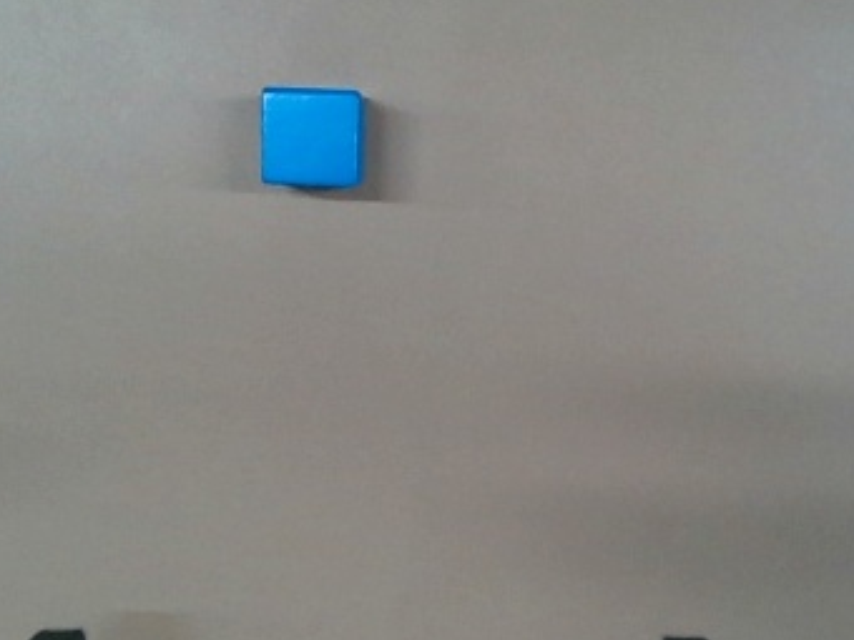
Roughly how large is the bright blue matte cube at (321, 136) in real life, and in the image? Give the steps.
True size: about 5.2 cm
Edge pixels: (262, 136), (362, 136)
Size in pixels = 362 - 262 = 100 px
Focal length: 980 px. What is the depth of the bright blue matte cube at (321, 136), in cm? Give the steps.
Depth = focal length * true size / size in pixels = 980 * 5.2 / 100 = 51.0 cm
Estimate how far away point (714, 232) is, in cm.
55.7
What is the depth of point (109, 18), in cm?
53.4
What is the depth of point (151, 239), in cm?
55.5
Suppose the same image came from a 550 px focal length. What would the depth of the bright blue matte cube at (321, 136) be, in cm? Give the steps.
Depth = focal length * true size / size in pixels = 550 * 5.2 / 100 = 28.6 cm
